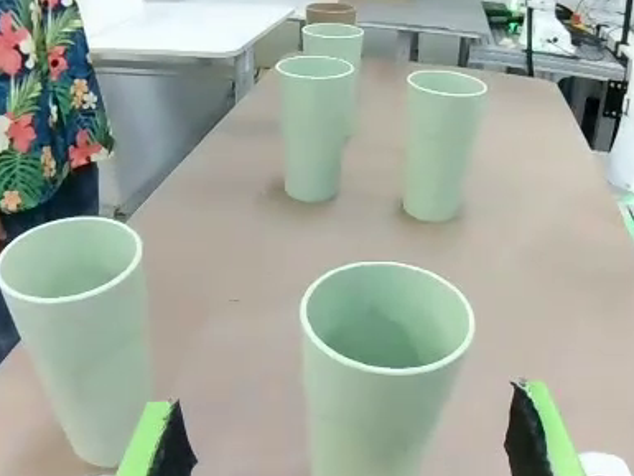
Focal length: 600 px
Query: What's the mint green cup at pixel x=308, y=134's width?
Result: Roughly 0.073 metres
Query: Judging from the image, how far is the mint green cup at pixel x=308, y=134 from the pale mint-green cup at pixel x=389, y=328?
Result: Roughly 0.364 metres
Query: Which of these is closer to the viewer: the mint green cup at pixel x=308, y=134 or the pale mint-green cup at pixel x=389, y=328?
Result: The pale mint-green cup
